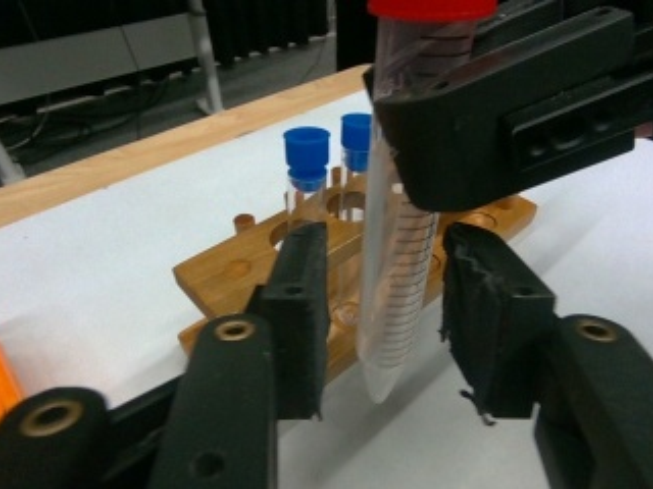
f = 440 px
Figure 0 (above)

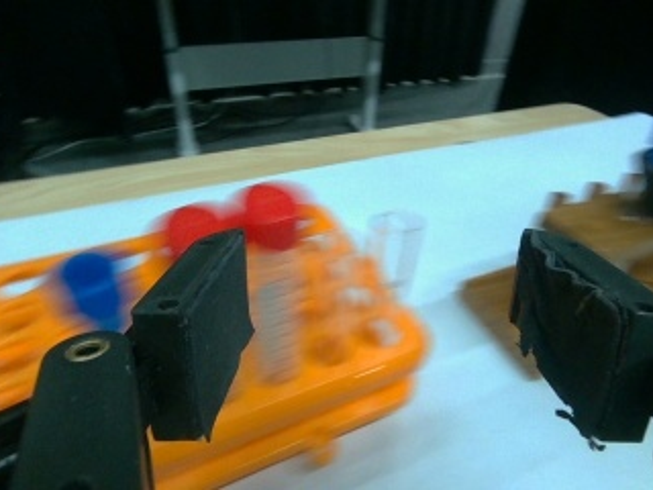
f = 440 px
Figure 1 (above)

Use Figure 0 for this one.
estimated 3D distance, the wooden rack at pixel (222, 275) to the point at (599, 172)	13 inches.
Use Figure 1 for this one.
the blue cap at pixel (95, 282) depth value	4 inches.
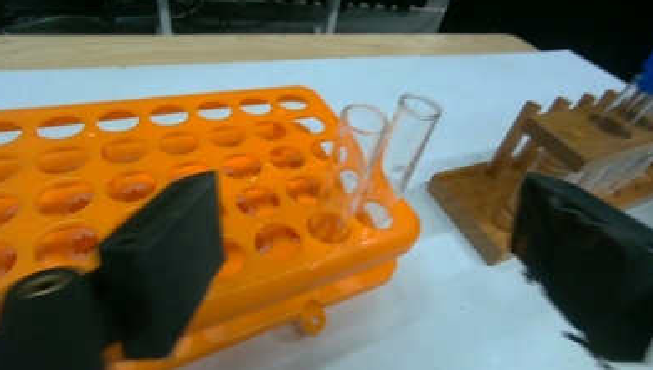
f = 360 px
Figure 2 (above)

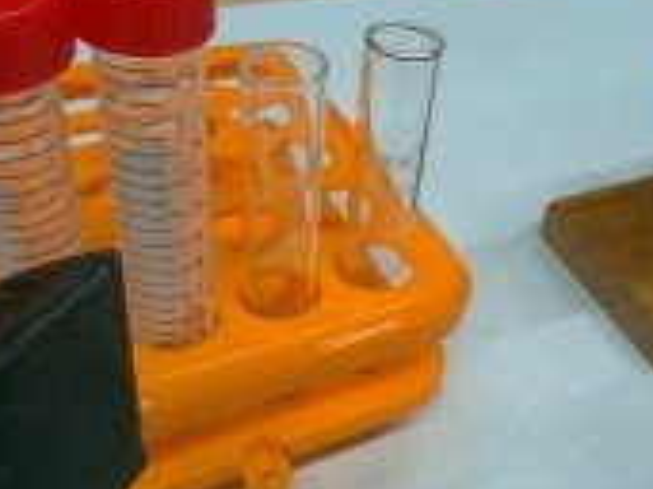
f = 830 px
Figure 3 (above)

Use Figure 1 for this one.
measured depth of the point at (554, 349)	3 inches.
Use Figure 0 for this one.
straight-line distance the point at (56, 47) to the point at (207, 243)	58 inches.
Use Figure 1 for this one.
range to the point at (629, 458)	8 inches.
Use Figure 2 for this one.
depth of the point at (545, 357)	7 inches.
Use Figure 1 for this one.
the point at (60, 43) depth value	57 inches.
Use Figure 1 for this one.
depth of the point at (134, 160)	67 inches.
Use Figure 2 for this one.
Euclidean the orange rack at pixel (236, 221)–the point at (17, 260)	3 inches.
